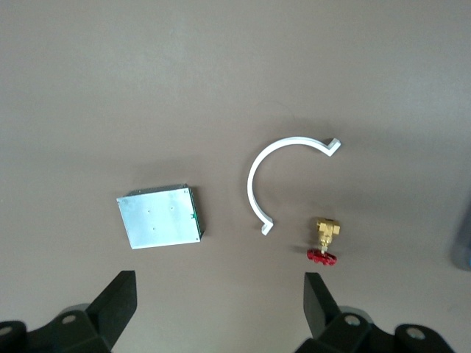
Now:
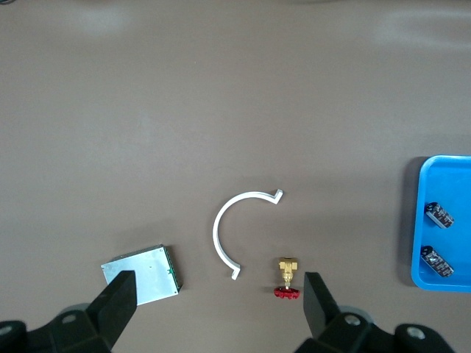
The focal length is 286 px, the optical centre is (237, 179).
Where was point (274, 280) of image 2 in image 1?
[308, 241]
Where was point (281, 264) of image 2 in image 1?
[321, 225]
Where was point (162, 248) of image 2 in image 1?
[187, 189]
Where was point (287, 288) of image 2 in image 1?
[323, 252]
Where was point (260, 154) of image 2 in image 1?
[321, 91]
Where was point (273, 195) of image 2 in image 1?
[327, 145]
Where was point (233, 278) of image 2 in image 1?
[263, 232]
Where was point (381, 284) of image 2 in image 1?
[429, 262]
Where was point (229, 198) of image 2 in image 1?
[272, 141]
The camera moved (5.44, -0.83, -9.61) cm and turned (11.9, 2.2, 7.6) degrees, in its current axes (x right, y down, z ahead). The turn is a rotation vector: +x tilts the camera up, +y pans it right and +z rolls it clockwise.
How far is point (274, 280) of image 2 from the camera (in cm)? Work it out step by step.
Same point in image 1: (308, 241)
Lens distortion: small
Without the rotation = (308, 241) rotated by (-11.9, -2.2, -7.6) degrees = (313, 296)
Shift in x = 313 - 274 = 39 px
Pixels from centre = 313 - 237 = 76 px
Depth = (focal length × move right - pixels from centre × move ahead) / shift = (286 × 5.44 - 76 × (-9.61)) / 39 = (1555.84 - (-730.36)) / 39 = 2286.2 / 39 = 58.6 cm
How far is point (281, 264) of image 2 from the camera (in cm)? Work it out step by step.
Same point in image 1: (321, 225)
Lens distortion: small
Without the rotation = (321, 225) rotated by (-11.9, -2.2, -7.6) degrees = (323, 276)
Shift in x = 323 - 281 = 42 px
Pixels from centre = 323 - 237 = 86 px
Depth = (focal length × move right - pixels from centre × move ahead) / shift = (286 × 5.44 - 86 × (-9.61)) / 42 = (1555.84 - (-826.46)) / 42 = 2382.3 / 42 = 56.7 cm
